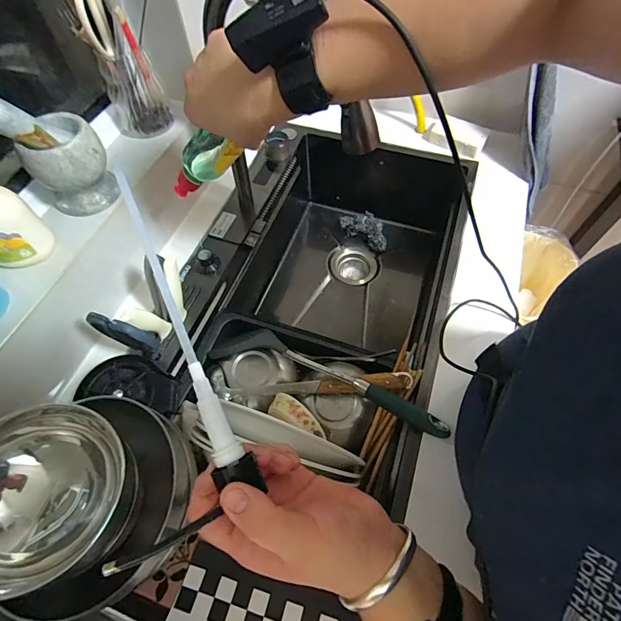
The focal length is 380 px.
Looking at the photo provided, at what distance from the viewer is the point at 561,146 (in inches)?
32.57

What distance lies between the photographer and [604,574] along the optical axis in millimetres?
176

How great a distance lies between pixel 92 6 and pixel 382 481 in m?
0.74

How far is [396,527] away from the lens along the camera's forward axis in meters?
0.29

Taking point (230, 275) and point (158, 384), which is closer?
point (158, 384)

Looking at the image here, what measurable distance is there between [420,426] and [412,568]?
24.6 centimetres

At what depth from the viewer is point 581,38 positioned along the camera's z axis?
235 mm

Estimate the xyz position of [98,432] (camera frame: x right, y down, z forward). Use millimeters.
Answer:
(-212, 122, 382)

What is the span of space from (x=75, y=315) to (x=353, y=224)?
61.9cm

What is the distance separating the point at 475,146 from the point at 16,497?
2.924 ft

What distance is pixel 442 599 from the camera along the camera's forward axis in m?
0.27

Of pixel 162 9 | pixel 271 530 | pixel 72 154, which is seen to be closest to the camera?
pixel 271 530

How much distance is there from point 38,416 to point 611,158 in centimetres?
109.8

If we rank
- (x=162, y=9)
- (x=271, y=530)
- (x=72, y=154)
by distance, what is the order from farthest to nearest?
(x=162, y=9) > (x=72, y=154) > (x=271, y=530)

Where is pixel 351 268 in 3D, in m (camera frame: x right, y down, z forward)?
(0.105, -0.104, 0.961)

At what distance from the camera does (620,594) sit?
168 millimetres

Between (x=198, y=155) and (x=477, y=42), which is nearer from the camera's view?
(x=477, y=42)

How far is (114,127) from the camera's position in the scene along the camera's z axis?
0.64 meters

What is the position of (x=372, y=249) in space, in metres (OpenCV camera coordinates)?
(0.152, -0.147, 0.931)

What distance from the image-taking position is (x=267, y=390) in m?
0.60

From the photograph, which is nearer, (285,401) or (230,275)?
(285,401)

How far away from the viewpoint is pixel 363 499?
29.6 cm

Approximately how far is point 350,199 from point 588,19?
0.75 meters
